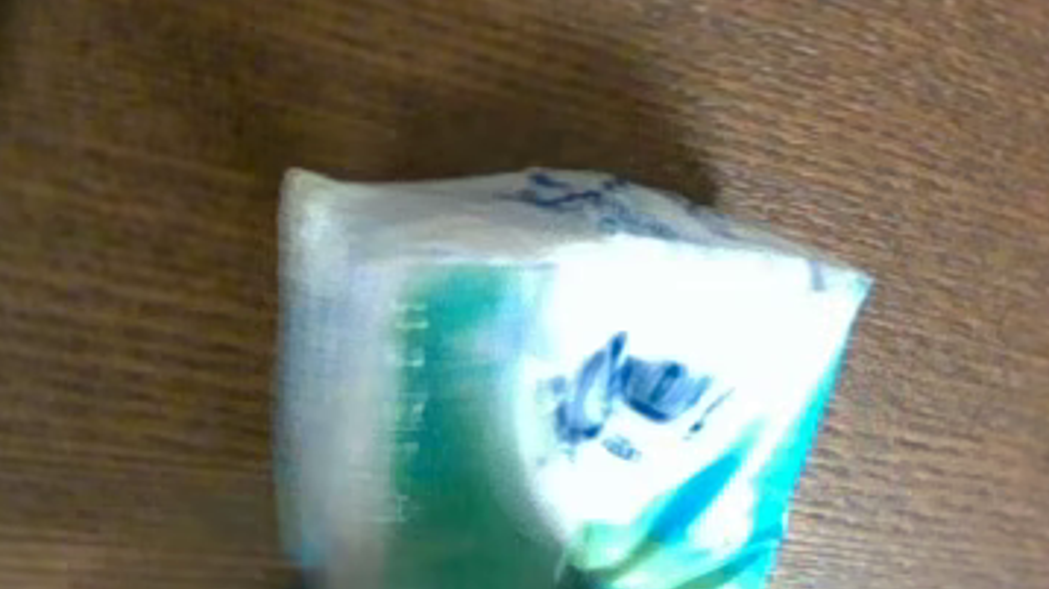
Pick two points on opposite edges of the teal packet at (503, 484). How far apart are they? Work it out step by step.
Actual size ~ 5.2 cm
Edges: (282, 484), (792, 484)
Apparent size = 792 - 282 = 510 px
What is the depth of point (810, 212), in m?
0.114
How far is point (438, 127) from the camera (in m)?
0.100
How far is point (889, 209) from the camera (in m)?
0.116
